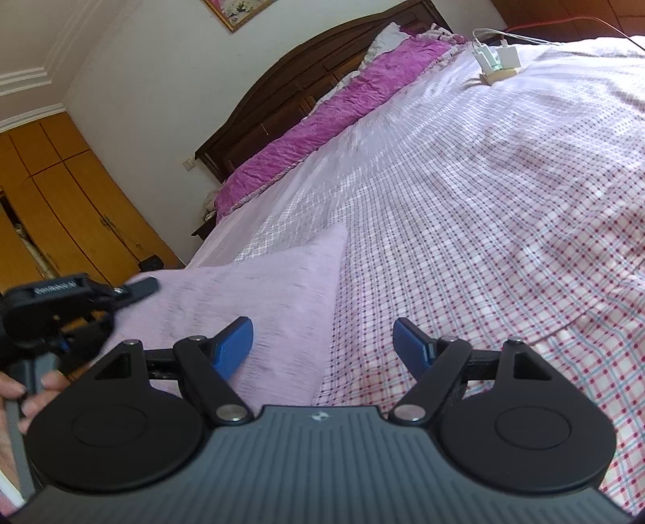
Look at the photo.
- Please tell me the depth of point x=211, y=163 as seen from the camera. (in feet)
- ~7.4 feet
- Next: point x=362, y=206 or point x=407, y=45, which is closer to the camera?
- Point x=362, y=206
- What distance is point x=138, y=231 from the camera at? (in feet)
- ~8.0 feet
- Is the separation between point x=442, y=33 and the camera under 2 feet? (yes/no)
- No
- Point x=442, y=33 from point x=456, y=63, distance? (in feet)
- ~2.0 feet
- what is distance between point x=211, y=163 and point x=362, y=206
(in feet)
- ~7.2 feet
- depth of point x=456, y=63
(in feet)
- ~3.6 feet
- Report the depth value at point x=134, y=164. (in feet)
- ~7.6 feet
